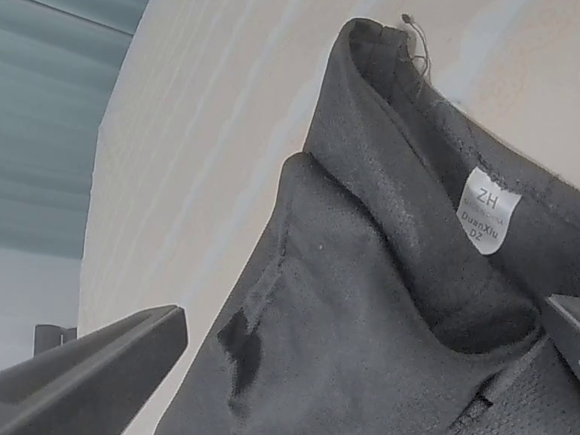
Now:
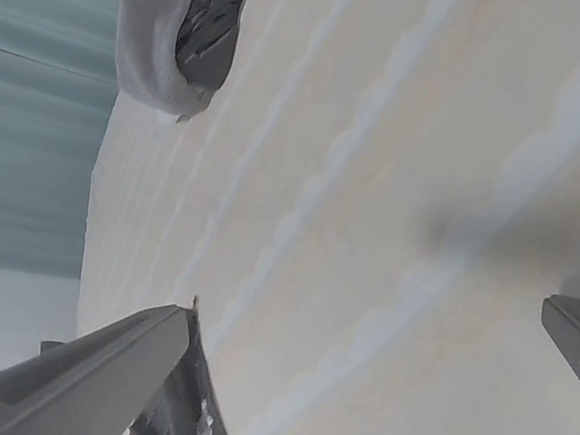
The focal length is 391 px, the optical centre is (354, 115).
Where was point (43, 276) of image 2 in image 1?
[41, 254]
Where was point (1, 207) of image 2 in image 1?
out of view
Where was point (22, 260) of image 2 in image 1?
[19, 237]
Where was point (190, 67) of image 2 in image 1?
out of view
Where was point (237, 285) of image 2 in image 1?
out of view
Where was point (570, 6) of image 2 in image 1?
out of view
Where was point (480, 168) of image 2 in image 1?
out of view
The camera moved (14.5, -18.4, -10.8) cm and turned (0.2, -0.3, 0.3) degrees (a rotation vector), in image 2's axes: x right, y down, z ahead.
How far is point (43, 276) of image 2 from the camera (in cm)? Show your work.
Same point in image 1: (41, 254)
Lens distortion: too large to triangulate
Depth ≈ 205.6 cm
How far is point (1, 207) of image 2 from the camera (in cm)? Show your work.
Same point in image 1: out of view, so can't triangulate
Depth ≈ 166.2 cm
